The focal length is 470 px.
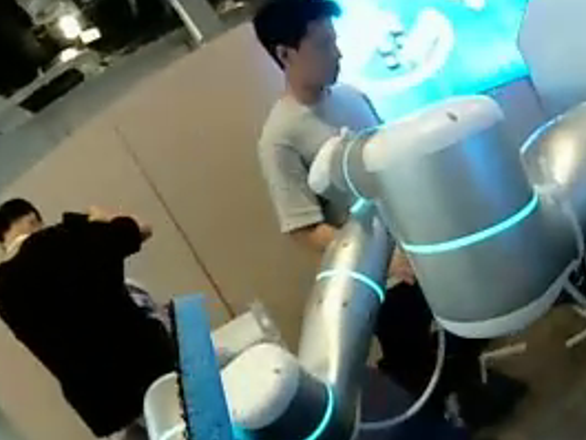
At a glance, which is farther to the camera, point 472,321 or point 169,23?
point 169,23

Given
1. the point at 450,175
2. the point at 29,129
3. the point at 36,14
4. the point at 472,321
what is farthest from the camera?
the point at 29,129

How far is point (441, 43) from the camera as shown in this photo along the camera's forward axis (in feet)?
5.483

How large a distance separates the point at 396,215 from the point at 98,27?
7096 mm

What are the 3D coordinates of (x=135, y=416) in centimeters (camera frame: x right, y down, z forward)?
(-54.8, 67.1, 145.6)

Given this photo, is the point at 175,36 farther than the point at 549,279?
Yes

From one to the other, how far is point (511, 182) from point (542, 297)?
0.314 feet

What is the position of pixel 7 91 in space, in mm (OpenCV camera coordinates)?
(-3989, -2158, 5799)

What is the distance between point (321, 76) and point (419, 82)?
588mm

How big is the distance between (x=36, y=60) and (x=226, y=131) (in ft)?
17.786

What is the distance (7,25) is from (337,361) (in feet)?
20.333

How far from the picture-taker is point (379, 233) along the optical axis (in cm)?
65.0

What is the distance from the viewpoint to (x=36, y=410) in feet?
7.370

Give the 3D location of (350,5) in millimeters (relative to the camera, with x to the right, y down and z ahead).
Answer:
(239, -865, 1716)

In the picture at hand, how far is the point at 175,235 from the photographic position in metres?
2.213

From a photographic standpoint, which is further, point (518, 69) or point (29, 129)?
point (29, 129)

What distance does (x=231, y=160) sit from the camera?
2.177 metres

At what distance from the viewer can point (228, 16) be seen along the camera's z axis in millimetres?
6524

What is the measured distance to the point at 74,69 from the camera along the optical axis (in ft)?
21.349

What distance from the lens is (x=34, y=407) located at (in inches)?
88.17

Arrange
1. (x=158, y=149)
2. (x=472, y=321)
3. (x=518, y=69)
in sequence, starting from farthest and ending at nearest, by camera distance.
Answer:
1. (x=158, y=149)
2. (x=518, y=69)
3. (x=472, y=321)

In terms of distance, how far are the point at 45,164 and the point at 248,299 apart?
124.1cm

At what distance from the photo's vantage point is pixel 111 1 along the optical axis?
5.796 m
